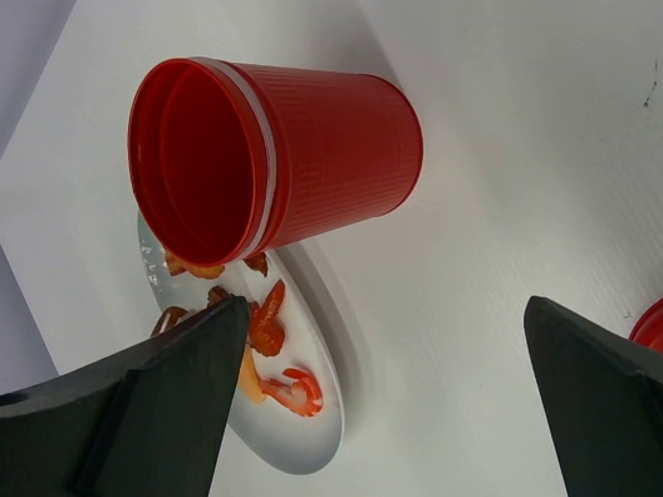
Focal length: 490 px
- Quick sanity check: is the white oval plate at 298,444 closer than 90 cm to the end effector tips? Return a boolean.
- true
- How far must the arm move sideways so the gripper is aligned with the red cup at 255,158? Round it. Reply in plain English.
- 6 cm left.
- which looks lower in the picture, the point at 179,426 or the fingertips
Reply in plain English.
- In the picture, the point at 179,426 appears lower than the fingertips.
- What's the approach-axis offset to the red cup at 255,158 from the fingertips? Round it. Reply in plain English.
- 9 cm from the fingertips.
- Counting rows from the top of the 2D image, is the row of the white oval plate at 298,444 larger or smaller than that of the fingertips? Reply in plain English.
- The row number is larger for the white oval plate at 298,444.
